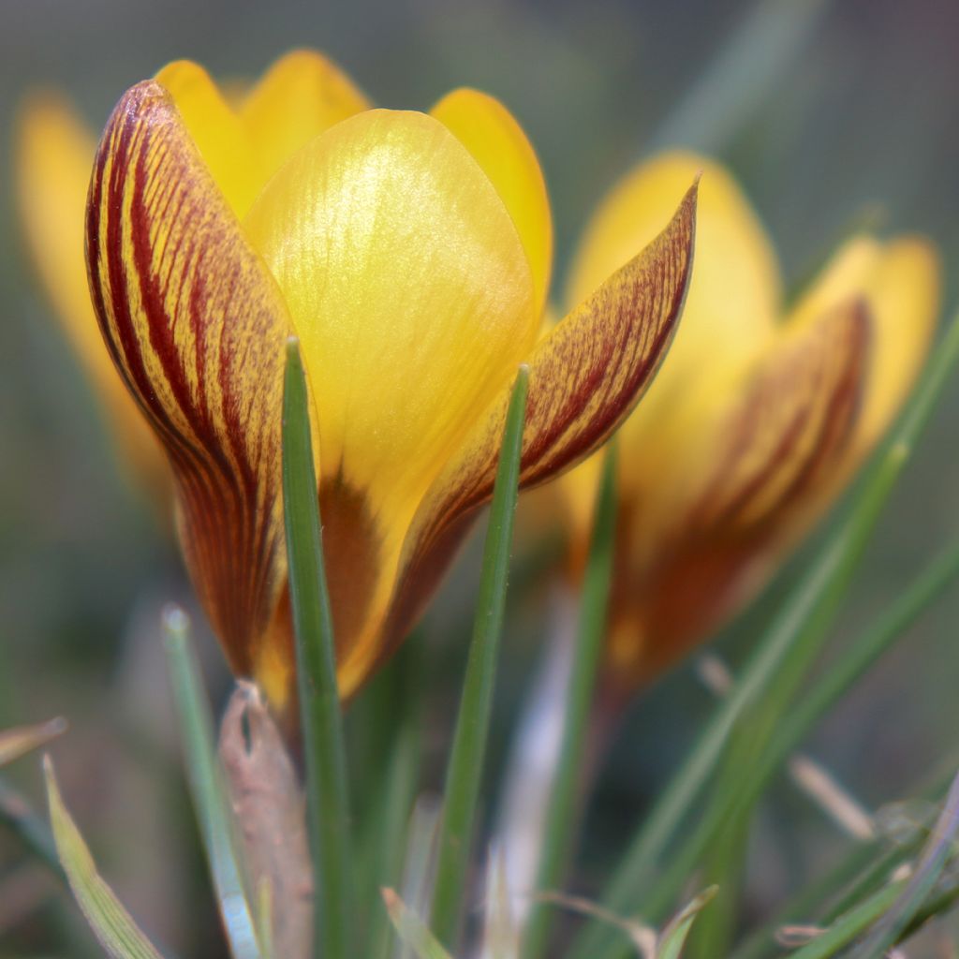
> real length of the yellow petal at [198, 359] in m?
0.028 m
> Can the hand, opened 0.01 m, get around the second crocus flower at [742, 410]? Reply YES or NO.
NO
> So which is further, the yellow petal at [198, 359] or the second crocus flower at [742, 410]?
the second crocus flower
